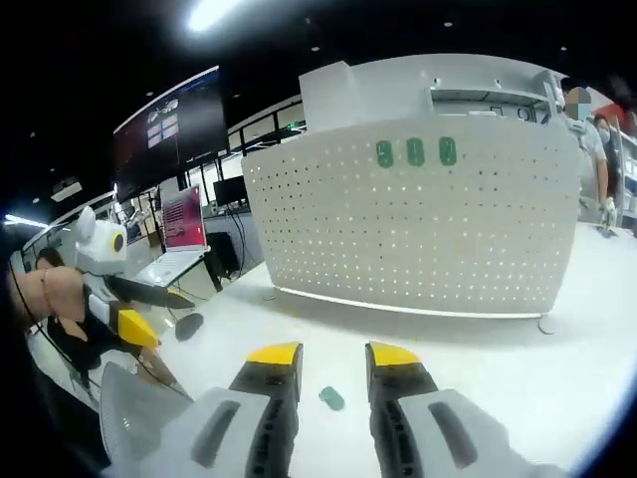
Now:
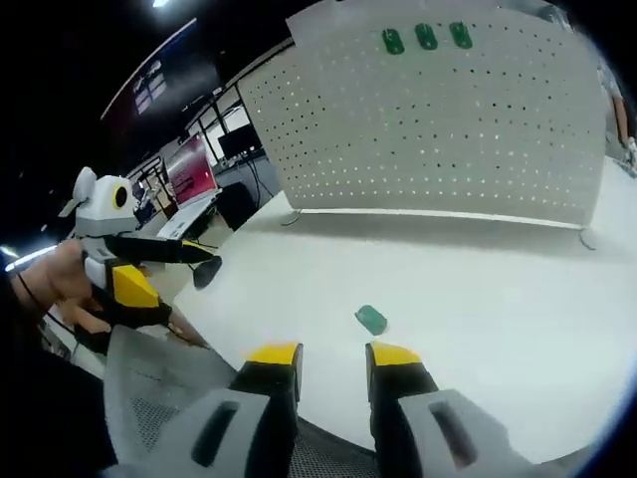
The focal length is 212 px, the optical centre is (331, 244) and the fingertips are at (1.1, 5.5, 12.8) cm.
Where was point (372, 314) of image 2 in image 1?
[333, 394]
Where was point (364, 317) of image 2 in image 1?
[326, 396]
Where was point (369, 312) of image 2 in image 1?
[331, 392]
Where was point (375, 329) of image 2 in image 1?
[336, 406]
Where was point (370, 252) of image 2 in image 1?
[339, 339]
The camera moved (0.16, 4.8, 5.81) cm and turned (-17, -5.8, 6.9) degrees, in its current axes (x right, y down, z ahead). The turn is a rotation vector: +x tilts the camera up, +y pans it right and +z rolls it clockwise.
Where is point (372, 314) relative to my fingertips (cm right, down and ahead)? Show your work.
Same point in image 1: (333, 394)
Lens distortion: too large to triangulate
Estimated depth: about 24.3 cm
Right of the camera: about 5.0 cm
Down from the camera: about 8.4 cm
Offset = (right, down, depth) - fingertips = (5.0, 8.4, 24.3) - (1.1, 5.5, 12.8) = (3.9, 2.9, 11.5) cm
Between the fingers? no
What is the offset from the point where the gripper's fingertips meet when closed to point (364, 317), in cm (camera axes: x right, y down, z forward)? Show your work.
Same point in image 1: (326, 396)
Lens distortion: too large to triangulate
Estimated depth: about 24.6 cm
Right of the camera: about 4.1 cm
Down from the camera: about 8.9 cm
Offset = (right, down, depth) - fingertips = (4.1, 8.9, 24.6) - (1.1, 5.5, 12.8) = (3.0, 3.4, 11.8) cm
Between the fingers? no
